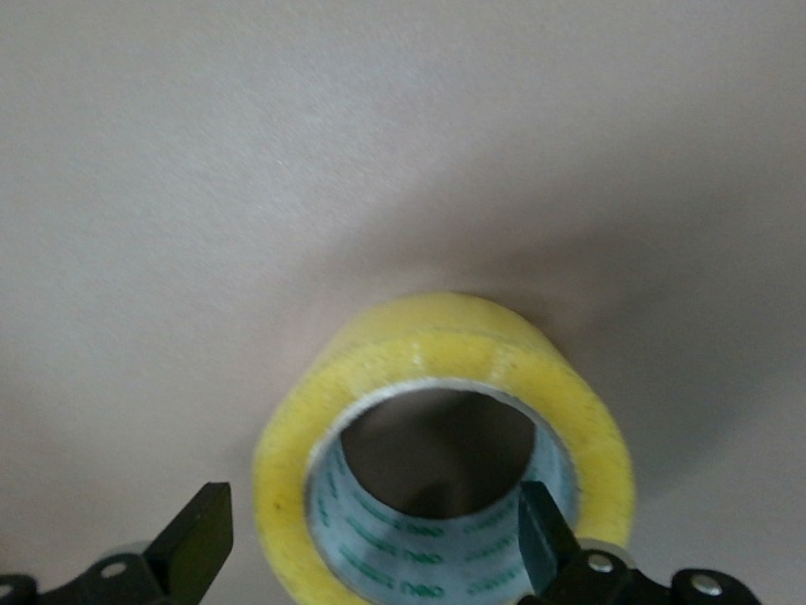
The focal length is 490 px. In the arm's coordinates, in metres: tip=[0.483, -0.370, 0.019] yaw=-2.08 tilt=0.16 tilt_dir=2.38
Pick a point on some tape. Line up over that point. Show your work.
Tape: pixel (340, 547)
Going straight down, the gripper lands at: (381, 459)
Gap right in the image ≈ -0.010 m
Gap up in the image ≈ -0.007 m
Image right, in the arm's axes = (cos(yaw), sin(yaw)) = (cos(-2.08), sin(-2.08)) = (-0.487, -0.873)
Image up, in the arm's axes = (-sin(yaw), cos(yaw)) = (0.873, -0.487)
Move = gap right × image right + gap up × image up = -0.010 × (-0.487, -0.873) + (-0.007) × (0.873, -0.487) = (-0.001, 0.012) m
Goal = tip + move = (0.483, -0.370) + (-0.001, 0.012) = (0.482, -0.358) m
Length of the move = √((-0.001)² + 0.012²) = 0.012 m
Lined up already (within 0.02 m)? 0.012 < 0.02, so yes
